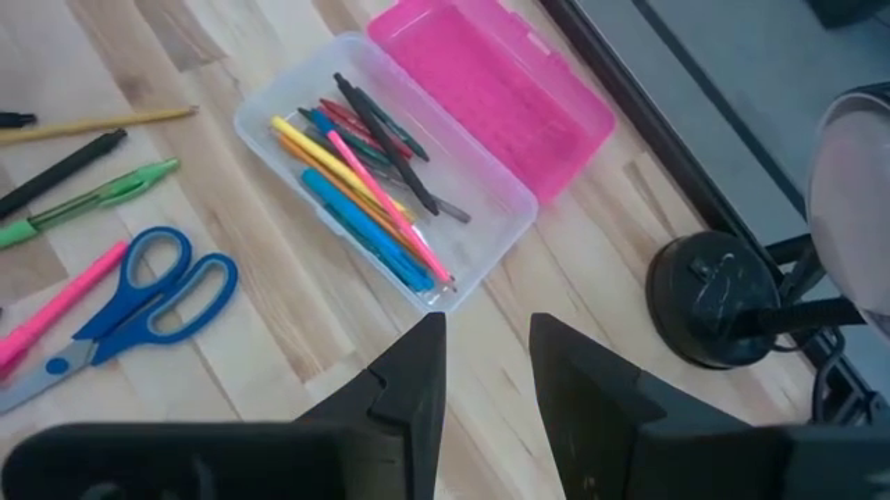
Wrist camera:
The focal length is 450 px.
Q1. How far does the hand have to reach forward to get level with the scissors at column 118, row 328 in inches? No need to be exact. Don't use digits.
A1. Six inches.

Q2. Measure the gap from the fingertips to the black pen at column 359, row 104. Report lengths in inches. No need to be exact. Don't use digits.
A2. Twelve inches.

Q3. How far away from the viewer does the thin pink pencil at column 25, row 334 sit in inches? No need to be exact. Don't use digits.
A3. Eleven inches.

